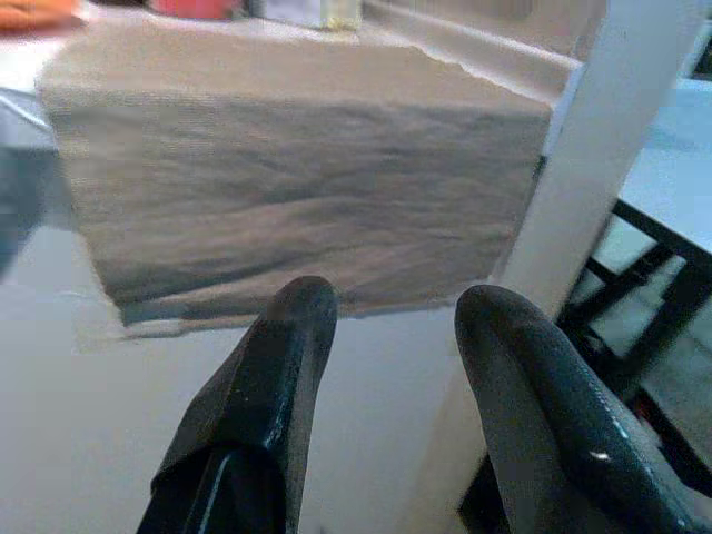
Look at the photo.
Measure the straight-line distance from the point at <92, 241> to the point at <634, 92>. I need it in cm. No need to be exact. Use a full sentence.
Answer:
As the crow flies, the point at <92, 241> to the point at <634, 92> is 40 centimetres.
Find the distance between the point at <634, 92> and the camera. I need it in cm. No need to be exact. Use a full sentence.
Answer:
The distance between the lens and the point at <634, 92> is 35 centimetres.
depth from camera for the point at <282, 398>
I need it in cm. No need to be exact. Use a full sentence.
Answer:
The distance between the lens and the point at <282, 398> is 6 centimetres.
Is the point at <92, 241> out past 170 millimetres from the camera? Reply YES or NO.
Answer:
YES
